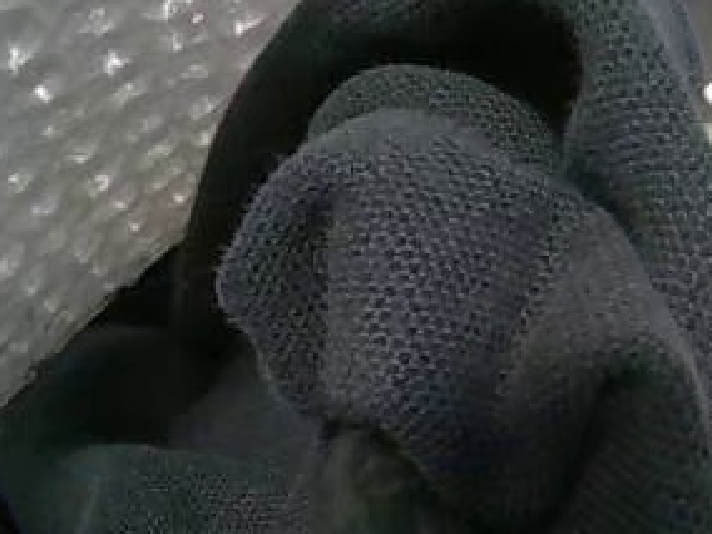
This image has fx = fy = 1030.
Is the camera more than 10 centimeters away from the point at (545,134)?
no

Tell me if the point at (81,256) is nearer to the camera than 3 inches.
no

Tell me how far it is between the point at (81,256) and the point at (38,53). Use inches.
1.8 inches

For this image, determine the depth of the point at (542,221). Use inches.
2.9 inches

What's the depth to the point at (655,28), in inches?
3.2 inches

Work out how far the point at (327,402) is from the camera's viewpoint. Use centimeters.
7.9 centimeters

